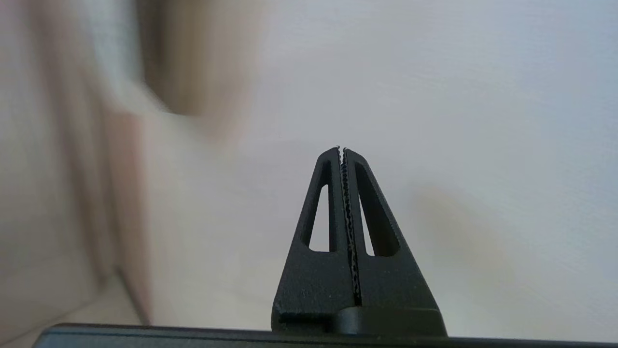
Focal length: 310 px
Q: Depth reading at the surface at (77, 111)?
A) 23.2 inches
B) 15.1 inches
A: A
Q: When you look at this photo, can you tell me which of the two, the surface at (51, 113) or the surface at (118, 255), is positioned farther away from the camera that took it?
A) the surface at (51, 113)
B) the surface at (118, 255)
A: B
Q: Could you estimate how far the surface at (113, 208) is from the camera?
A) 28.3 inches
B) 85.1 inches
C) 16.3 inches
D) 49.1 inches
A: A
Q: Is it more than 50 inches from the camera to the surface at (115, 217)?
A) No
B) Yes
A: A
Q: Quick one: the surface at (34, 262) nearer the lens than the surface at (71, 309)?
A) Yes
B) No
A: A
